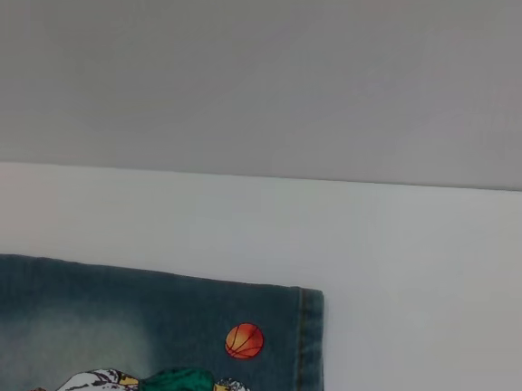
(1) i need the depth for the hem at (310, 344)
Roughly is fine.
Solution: The hem at (310, 344) sits about 38 cm away.
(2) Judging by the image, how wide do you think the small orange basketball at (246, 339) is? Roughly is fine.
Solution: About 3 cm.
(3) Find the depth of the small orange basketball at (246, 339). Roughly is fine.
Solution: It's about 38 cm away.
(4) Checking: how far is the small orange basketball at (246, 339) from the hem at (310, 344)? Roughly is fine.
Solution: ~4 cm
